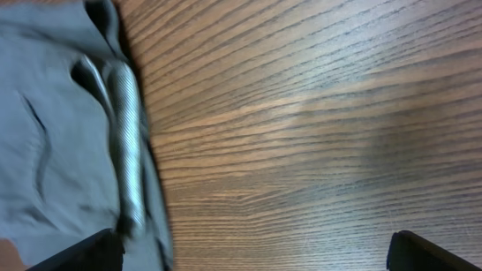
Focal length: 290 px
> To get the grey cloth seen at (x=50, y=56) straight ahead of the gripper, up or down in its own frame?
up
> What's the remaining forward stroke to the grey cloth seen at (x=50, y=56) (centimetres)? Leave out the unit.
19.0
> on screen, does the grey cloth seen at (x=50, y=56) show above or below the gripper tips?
above
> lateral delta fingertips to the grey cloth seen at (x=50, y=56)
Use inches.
left 7.3
